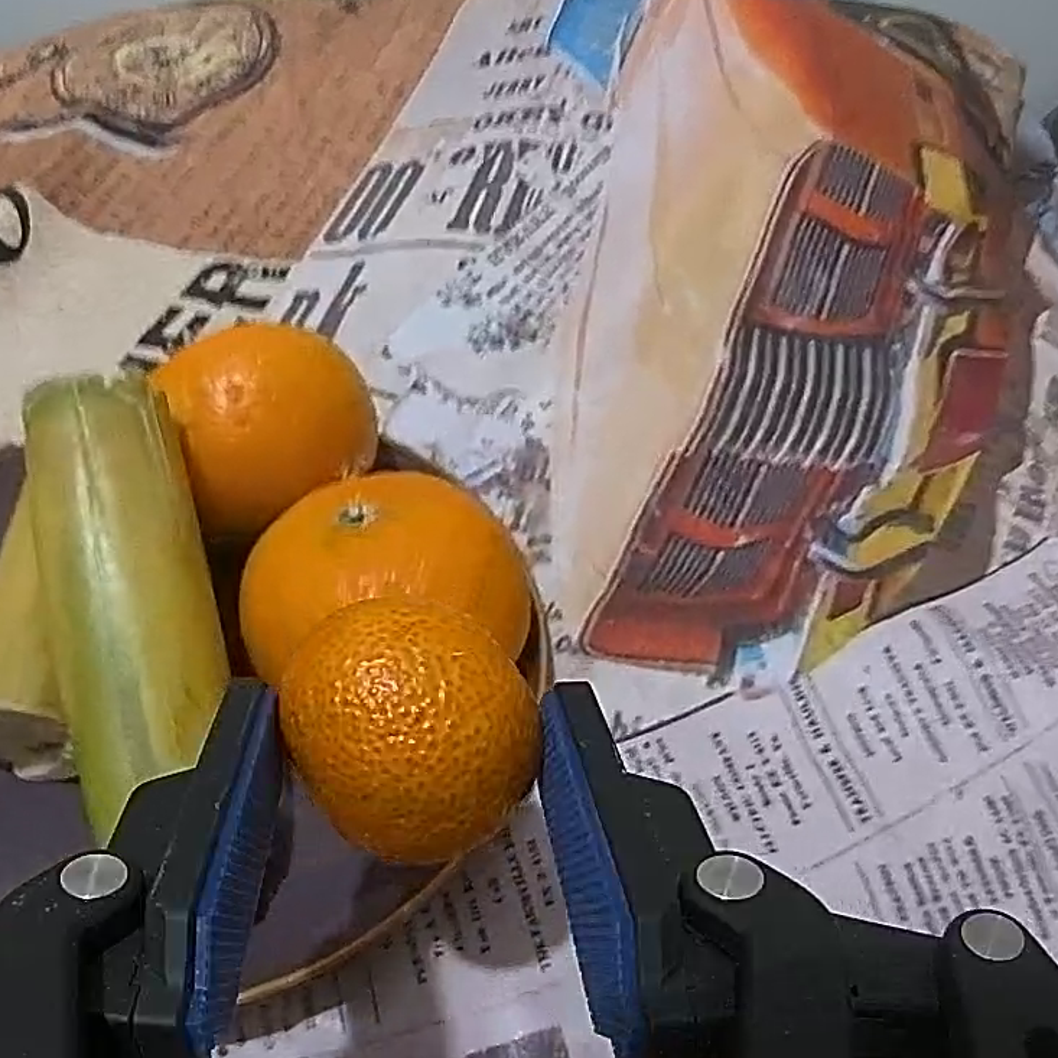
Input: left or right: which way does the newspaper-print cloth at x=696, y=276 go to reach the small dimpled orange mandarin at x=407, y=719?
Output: left
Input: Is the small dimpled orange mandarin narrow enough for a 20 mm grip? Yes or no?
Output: no
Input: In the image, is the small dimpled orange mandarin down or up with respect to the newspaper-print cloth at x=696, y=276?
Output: down
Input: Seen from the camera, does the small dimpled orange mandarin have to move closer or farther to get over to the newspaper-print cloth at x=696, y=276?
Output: farther
